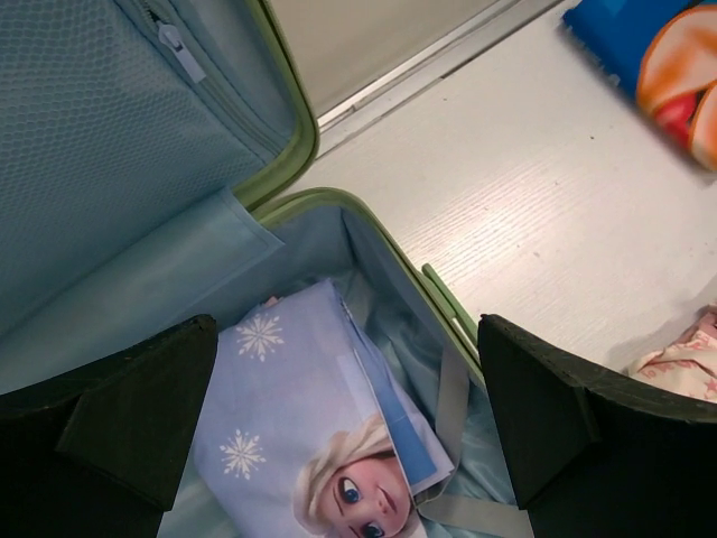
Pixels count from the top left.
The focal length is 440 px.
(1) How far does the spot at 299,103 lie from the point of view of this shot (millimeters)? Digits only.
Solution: 271
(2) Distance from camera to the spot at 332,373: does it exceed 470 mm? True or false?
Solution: False
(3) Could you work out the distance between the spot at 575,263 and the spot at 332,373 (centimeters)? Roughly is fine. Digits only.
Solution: 26
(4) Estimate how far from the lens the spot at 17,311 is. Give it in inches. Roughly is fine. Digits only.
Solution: 12
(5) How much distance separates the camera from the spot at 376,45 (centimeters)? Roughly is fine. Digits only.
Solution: 44
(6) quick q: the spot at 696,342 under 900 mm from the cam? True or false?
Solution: True
